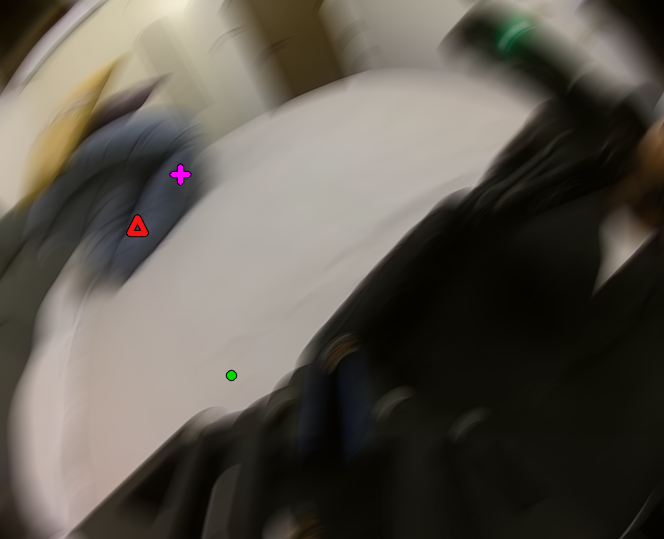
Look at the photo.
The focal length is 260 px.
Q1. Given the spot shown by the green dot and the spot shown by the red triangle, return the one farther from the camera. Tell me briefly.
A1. The spot shown by the red triangle, I'd say.

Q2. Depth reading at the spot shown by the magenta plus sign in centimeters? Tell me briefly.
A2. 54.5 cm, roughly.

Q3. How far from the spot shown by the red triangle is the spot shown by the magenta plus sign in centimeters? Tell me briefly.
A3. About 19.1 cm.

